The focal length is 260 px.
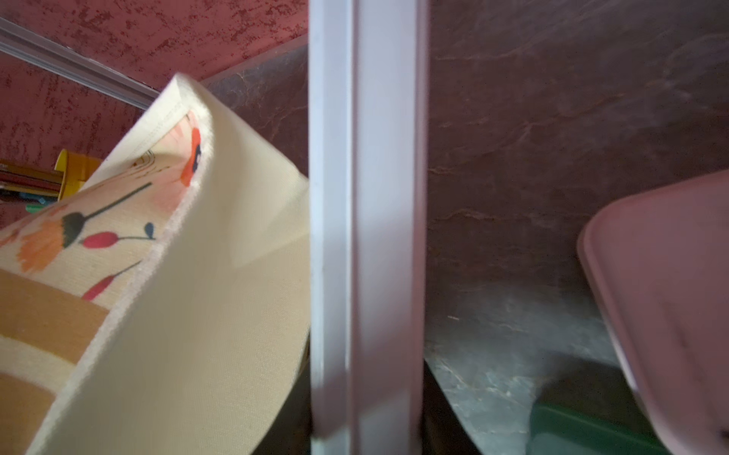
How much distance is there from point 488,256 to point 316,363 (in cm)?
11.7

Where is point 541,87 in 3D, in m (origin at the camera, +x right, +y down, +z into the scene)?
(0.101, -0.071, 0.142)

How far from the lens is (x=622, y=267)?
0.309ft

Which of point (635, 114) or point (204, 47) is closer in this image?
point (635, 114)

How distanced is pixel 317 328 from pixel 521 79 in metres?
0.17

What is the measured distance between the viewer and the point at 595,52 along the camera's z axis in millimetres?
130

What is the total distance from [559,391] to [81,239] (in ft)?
0.75

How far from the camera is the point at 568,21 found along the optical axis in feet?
0.46

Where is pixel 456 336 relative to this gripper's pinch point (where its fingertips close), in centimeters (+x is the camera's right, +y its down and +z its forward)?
(5.6, 1.0, 5.3)

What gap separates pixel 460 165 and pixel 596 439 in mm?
130

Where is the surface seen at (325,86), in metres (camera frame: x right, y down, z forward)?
(-0.008, -0.029, 0.059)

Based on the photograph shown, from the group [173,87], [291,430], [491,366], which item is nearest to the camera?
[291,430]

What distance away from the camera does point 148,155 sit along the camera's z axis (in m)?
0.14

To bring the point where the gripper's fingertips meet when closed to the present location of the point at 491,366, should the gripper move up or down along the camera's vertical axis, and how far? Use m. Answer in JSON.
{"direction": "down", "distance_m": 0.021}

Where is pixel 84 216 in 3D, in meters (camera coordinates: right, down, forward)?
(-0.126, -0.003, 0.117)

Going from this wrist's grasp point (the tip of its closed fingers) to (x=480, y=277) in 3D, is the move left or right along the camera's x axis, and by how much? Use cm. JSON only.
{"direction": "right", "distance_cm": 6.8}

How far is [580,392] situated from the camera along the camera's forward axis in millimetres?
116

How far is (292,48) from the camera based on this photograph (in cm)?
27.9

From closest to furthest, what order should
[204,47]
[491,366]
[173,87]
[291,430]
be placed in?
[291,430]
[173,87]
[491,366]
[204,47]

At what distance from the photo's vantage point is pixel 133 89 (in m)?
0.50

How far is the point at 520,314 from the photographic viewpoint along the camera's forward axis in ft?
0.44

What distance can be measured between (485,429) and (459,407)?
0.01m

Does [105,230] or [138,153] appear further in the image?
[138,153]

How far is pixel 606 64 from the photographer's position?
127 millimetres

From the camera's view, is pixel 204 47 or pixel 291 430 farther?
pixel 204 47

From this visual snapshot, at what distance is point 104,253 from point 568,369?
21.7 centimetres

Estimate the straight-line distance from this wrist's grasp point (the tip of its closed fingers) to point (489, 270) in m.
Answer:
0.09
